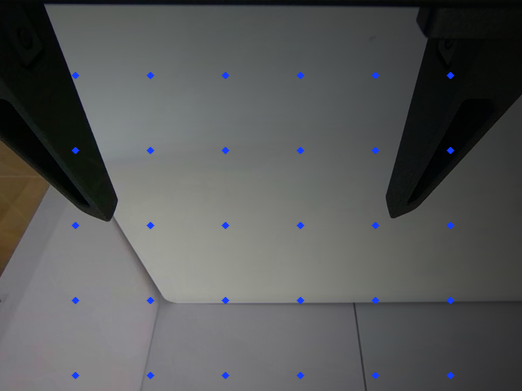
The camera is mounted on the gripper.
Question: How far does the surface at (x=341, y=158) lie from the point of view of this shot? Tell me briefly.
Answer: Somewhere near 0.371 meters.

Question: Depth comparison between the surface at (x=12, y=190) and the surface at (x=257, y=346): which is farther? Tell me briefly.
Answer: the surface at (x=12, y=190)

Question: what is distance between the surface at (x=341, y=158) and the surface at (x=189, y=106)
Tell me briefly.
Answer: It comes to 0.165 meters.

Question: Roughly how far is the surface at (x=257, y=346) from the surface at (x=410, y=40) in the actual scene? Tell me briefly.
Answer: Roughly 0.541 meters.

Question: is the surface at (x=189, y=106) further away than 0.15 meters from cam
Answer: yes

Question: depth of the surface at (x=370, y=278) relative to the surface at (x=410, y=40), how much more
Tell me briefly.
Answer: Around 0.328 meters, I think.

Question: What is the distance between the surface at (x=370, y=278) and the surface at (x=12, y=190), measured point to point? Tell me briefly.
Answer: 1.839 meters or so.

